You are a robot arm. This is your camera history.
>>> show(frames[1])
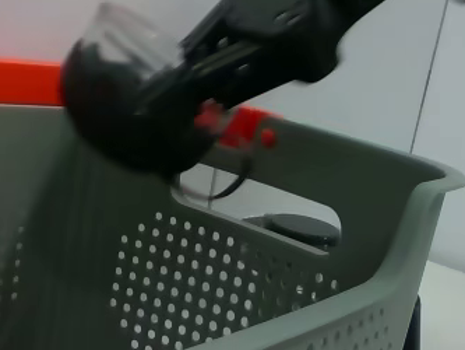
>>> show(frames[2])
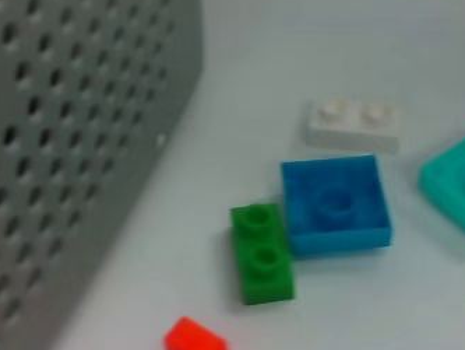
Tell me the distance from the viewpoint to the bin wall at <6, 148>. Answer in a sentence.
The depth is 19.2 centimeters.
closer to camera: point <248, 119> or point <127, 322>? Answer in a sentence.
Point <127, 322> is the nearer one.
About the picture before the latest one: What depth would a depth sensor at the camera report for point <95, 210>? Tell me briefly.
Roughly 50.9 centimeters from the viewpoint.
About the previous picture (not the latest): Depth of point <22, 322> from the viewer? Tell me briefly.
Maybe 51.1 centimeters.
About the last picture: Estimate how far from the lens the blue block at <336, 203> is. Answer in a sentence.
It's roughly 27.0 centimeters from the lens.
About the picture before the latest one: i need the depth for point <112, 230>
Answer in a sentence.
Point <112, 230> sits about 51.0 centimeters away.
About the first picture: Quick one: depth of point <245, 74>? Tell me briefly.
Roughly 40.8 centimeters.
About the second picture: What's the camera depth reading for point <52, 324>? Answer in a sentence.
I'd estimate 23.3 centimeters.
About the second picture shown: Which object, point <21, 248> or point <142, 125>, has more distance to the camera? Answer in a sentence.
The farther one is point <142, 125>.
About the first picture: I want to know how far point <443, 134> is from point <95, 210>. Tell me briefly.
Around 54.7 centimeters, point to point.
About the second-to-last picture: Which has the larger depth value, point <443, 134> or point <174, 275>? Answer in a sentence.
Point <443, 134> lies farther out.
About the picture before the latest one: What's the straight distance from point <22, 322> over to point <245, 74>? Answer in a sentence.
I get 21.4 centimeters.
